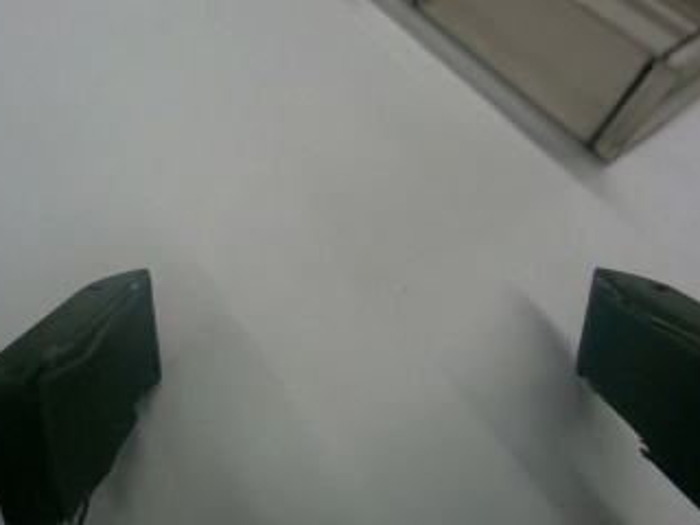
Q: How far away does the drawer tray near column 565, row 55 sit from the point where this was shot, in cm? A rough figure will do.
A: 12cm
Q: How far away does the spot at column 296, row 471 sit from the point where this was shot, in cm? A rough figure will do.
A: 10cm
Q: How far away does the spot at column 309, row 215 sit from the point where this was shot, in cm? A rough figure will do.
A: 12cm
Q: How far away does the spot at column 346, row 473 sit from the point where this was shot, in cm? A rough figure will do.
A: 10cm
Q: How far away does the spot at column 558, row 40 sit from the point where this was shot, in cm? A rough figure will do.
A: 12cm
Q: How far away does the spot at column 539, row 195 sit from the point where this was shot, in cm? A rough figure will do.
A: 13cm
